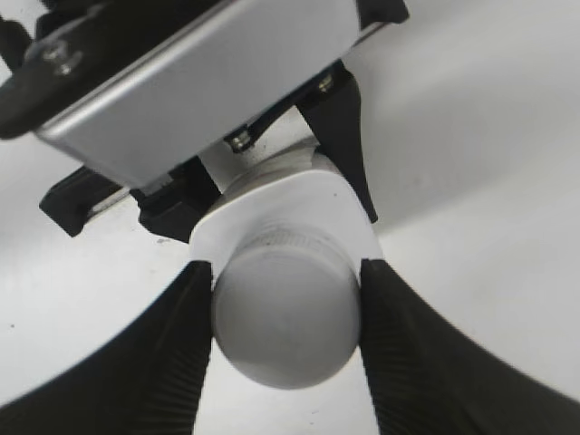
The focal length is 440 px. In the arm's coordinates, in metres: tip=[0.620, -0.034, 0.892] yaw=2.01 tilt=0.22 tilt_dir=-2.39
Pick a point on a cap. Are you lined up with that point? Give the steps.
Cap: at (285, 317)
Going straight down, the gripper lands at: (287, 294)
Error right in the image ≈ 0.000 m
Error up in the image ≈ 0.000 m
Image right, in the arm's axes = (cos(yaw), sin(yaw)) = (cos(2.01), sin(2.01)) = (-0.425, 0.905)
Image up, in the arm's axes = (-sin(yaw), cos(yaw)) = (-0.905, -0.425)
Move = error right × image right + error up × image up = 0.000 × (-0.425, 0.905) + 0.000 × (-0.905, -0.425) = (0.000, 0.000) m
New position = tip + move = (0.620, -0.034) + (0.000, 0.000) = (0.620, -0.034) m
Length of the move = √(0.000² + 0.000²) = 0.000 m
Lined up (within 0.02 m)? 0.000 < 0.02, so yes
